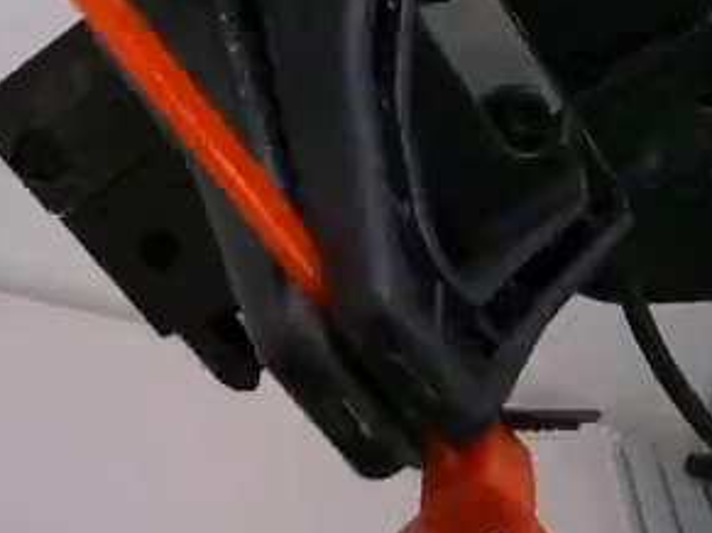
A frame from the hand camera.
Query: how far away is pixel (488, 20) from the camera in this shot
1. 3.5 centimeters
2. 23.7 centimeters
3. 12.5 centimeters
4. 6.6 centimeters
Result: 3
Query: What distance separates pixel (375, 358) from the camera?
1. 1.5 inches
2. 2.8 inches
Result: 2
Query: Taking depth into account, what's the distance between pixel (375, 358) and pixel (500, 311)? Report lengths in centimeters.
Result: 2.3 centimeters
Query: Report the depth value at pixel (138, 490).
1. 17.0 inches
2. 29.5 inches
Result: 2
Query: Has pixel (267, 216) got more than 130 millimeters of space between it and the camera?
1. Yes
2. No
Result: 2
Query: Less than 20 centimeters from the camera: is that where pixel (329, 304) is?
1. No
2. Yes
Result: 2
